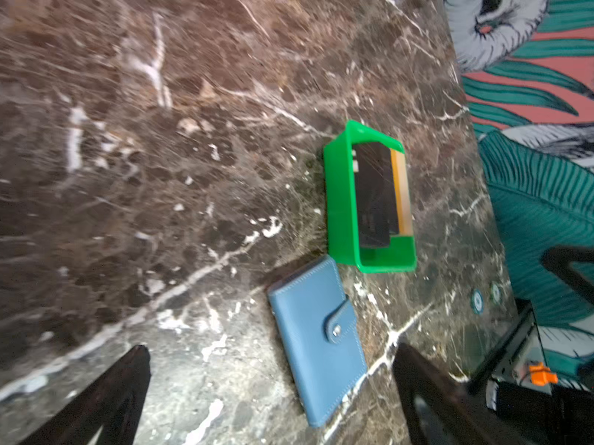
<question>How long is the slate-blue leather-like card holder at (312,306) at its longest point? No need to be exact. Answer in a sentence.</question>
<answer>Tip to tip, the slate-blue leather-like card holder at (312,306) measures about 11 cm.</answer>
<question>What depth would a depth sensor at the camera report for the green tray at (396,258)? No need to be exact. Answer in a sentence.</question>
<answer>The z-distance from the camera to the green tray at (396,258) is 26 cm.</answer>
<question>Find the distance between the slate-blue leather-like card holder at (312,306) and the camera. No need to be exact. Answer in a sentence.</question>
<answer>Relative to the camera, the slate-blue leather-like card holder at (312,306) sits at a depth of 20 cm.</answer>
